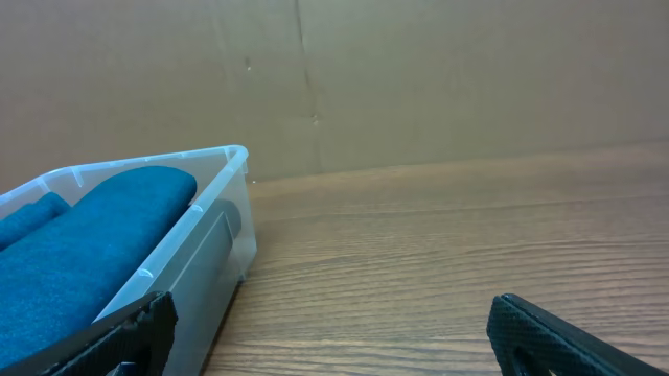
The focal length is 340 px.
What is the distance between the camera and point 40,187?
41 cm.
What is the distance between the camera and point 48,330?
19 cm.
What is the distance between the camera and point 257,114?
62 cm.
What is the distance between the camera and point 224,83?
60 cm.
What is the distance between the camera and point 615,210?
41 cm.
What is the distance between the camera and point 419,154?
62 cm.
